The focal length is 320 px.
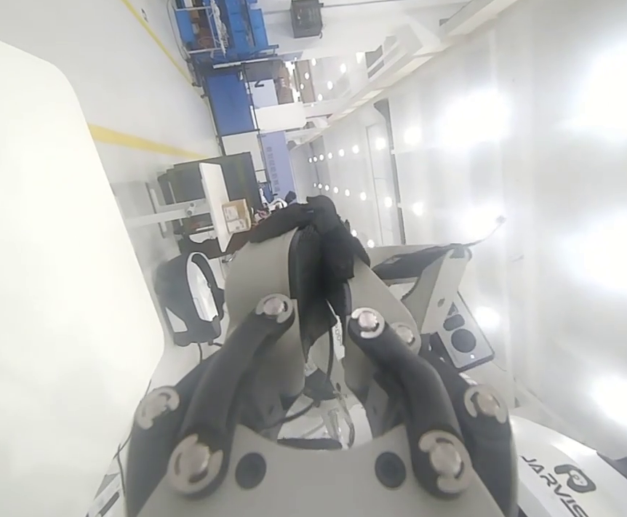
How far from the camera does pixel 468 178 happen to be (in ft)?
15.690

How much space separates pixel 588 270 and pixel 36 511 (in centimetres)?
451.7

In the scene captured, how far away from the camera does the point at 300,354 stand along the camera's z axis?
0.098 metres

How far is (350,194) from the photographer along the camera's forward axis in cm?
689.6

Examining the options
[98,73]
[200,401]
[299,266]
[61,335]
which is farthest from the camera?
[98,73]

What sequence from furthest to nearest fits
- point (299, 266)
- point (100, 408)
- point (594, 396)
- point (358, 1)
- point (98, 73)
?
point (358, 1)
point (594, 396)
point (98, 73)
point (100, 408)
point (299, 266)

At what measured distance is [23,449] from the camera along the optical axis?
14.63 inches

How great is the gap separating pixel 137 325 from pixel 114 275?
11.5cm

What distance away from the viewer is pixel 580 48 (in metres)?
3.033

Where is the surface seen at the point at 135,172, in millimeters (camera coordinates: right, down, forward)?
(-1377, -682, 2567)

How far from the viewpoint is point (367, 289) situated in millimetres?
106

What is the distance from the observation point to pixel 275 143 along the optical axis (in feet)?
20.358

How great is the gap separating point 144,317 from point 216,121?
6.329 metres

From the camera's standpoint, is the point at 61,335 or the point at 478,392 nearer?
the point at 478,392

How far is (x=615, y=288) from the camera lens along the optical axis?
3213mm

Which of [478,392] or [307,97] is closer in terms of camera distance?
[478,392]

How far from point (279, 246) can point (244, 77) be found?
268.49 inches

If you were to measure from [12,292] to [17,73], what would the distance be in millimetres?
326

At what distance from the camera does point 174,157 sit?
3741 millimetres

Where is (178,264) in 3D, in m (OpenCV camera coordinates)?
(-1.038, 0.032, 2.583)

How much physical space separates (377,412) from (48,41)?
2.573m

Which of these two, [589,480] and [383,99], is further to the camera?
[383,99]

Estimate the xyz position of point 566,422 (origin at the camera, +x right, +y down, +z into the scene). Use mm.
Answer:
(3192, 2042, 4038)
